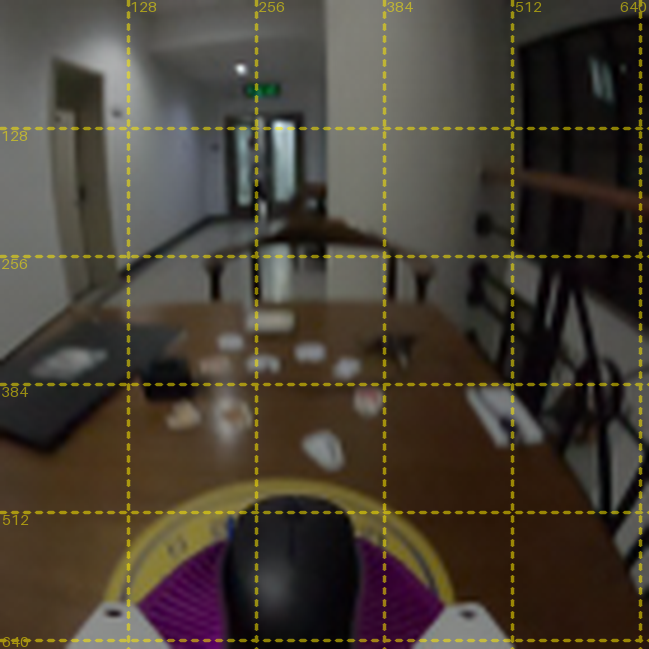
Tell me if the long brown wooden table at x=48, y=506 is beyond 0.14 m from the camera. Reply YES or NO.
YES
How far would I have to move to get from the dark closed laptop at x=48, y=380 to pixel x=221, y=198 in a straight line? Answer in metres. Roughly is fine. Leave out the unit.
6.9
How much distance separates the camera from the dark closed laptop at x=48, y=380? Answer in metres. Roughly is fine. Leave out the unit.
0.4
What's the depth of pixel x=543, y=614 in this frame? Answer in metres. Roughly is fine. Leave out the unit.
0.2
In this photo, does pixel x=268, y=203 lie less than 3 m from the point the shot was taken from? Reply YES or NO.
NO
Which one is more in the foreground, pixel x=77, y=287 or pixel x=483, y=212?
pixel x=483, y=212
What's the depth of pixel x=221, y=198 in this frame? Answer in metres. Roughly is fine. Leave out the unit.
6.8
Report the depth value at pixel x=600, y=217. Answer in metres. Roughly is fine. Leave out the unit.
3.7
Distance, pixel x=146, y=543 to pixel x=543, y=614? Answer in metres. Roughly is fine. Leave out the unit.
0.3
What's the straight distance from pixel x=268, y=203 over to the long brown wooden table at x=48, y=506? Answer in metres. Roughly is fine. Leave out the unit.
7.1
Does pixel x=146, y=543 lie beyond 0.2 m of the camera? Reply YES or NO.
YES
